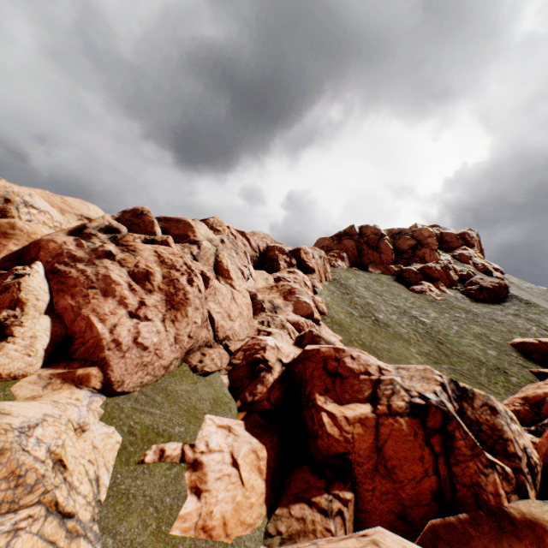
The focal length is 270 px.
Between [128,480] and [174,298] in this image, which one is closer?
[128,480]

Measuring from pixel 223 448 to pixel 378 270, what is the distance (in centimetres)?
5525

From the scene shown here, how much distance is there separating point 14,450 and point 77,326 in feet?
19.3

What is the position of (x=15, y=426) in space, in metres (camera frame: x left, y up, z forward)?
(5.59, -3.31, 5.93)

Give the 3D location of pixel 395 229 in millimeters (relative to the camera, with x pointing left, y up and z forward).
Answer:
(-33054, 12030, 74750)

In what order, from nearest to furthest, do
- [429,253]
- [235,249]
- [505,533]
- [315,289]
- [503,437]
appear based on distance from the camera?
[505,533] < [503,437] < [235,249] < [315,289] < [429,253]

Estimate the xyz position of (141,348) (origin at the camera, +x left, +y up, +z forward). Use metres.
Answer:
(5.33, -2.98, 11.04)

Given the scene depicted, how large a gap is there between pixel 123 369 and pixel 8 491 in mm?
5178

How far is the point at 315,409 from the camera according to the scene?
37.0ft

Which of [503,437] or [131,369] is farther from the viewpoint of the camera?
[503,437]

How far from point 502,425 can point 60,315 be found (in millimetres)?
18976

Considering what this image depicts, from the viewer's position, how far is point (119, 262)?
1326cm

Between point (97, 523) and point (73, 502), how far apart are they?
1480 millimetres

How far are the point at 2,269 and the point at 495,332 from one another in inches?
2019

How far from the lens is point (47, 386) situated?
357 inches

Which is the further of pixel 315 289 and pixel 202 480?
pixel 315 289

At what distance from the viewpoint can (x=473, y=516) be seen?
316 inches

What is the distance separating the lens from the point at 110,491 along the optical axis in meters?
7.52

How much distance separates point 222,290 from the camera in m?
18.0

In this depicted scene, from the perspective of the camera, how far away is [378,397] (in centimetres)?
1159

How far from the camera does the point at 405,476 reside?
9.85 metres

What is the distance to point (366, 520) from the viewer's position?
30.2 feet

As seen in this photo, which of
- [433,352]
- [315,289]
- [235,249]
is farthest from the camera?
[315,289]
